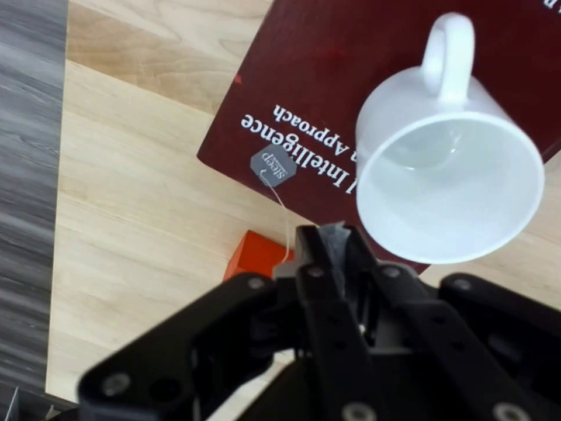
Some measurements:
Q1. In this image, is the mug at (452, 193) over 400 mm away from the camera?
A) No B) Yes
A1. A

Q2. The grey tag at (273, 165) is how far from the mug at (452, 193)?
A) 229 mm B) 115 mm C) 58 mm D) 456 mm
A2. B

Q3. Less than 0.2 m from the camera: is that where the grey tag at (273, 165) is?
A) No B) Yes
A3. A

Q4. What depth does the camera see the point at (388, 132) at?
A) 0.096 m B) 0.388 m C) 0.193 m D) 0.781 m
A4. C

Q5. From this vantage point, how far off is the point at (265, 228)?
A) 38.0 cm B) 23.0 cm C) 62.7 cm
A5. A

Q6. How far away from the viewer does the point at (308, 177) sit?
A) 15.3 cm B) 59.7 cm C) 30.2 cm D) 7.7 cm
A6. C

